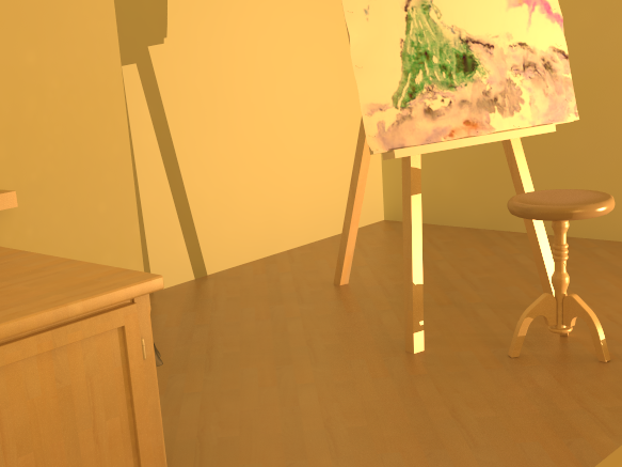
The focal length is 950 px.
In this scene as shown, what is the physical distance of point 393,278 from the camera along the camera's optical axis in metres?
4.54

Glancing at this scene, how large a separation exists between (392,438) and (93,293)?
4.21 feet

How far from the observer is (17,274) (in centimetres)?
196

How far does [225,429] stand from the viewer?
9.48ft

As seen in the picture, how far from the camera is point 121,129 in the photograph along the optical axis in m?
2.63

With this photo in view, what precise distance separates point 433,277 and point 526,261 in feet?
1.68

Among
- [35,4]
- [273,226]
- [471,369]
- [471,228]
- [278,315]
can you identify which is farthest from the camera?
[471,228]

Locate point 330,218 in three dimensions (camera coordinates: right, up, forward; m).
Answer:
(0.11, 0.09, 5.55)

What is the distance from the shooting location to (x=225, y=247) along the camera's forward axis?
4924 millimetres

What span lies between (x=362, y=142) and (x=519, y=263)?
1085 mm

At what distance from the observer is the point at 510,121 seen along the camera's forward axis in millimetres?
3696

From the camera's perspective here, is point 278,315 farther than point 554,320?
Yes

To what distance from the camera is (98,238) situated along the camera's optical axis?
8.53 feet

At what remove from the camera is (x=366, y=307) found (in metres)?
4.09

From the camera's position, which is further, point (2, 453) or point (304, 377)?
point (304, 377)

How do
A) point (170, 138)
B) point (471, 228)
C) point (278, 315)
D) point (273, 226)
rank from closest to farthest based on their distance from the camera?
point (278, 315) → point (170, 138) → point (273, 226) → point (471, 228)

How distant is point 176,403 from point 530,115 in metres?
1.77

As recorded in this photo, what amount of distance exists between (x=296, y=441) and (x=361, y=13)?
1517mm

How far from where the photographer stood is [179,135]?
4.63 m

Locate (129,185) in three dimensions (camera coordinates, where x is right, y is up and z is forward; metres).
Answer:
(-0.52, 0.14, 2.67)

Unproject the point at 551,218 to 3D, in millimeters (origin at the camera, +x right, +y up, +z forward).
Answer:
(782, 47, 3160)

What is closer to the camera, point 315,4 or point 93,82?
point 93,82

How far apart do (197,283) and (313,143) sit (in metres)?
1.17
